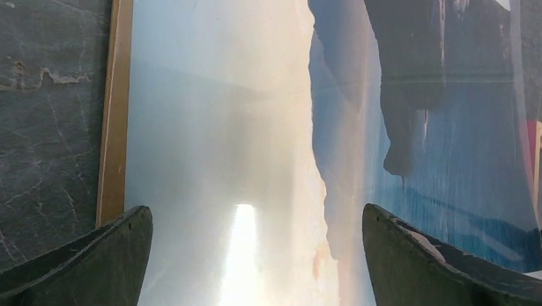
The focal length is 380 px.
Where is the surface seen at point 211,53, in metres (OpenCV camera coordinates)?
(-0.027, -0.045, 0.174)

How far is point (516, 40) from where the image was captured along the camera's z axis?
0.438 meters

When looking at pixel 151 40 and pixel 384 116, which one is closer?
pixel 151 40

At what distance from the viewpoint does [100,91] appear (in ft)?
0.475

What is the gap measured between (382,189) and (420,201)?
2.01 inches

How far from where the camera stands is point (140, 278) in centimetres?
13.2

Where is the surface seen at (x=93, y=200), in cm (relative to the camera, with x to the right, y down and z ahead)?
(-6.8, 1.8, 14.2)

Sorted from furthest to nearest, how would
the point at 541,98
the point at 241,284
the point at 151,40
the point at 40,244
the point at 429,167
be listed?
the point at 541,98 → the point at 429,167 → the point at 241,284 → the point at 151,40 → the point at 40,244

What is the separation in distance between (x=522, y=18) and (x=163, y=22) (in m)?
0.456

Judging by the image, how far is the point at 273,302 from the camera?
19.3cm

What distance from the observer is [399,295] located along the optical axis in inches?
4.26

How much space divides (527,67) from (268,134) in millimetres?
418

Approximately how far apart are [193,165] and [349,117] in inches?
4.35

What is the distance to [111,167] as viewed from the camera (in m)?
0.144

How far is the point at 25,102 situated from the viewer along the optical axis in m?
0.128

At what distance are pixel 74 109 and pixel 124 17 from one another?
0.136 feet

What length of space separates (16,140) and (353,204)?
18.0 cm

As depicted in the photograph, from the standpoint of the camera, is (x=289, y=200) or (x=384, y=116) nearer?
(x=289, y=200)

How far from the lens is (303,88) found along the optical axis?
21.0 cm

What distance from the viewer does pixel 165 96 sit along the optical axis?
6.24 inches

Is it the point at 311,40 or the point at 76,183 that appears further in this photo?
the point at 311,40

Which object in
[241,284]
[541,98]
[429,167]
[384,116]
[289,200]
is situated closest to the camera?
[241,284]

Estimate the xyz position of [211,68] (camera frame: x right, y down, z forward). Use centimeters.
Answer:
(-2.7, -3.8, 17.3)
